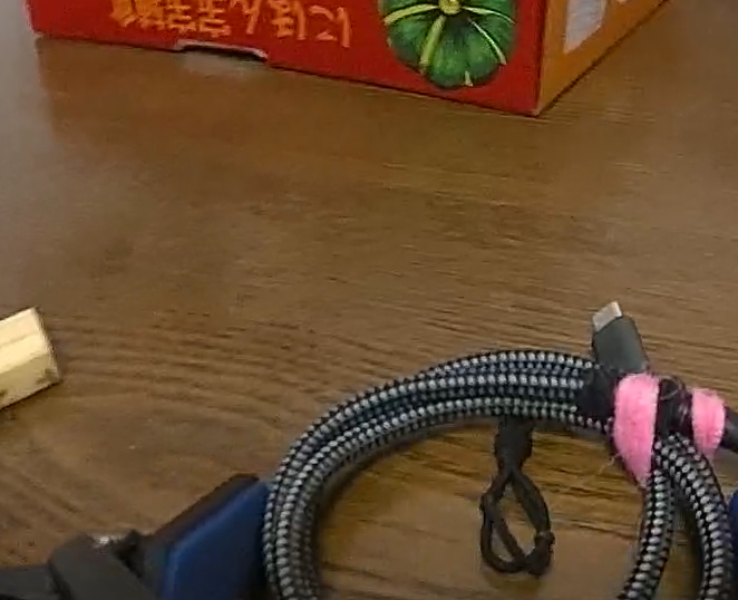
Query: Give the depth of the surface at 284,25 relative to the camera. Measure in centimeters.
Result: Its depth is about 34.3 centimeters.
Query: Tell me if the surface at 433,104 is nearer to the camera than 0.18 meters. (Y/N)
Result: N.
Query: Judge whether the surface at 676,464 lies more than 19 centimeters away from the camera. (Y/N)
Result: N.
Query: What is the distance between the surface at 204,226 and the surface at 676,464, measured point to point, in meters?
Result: Best guess: 0.171 meters.
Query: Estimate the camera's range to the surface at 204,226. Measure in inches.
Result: Its depth is about 10.3 inches.
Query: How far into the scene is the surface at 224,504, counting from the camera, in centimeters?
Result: 12.8 centimeters.
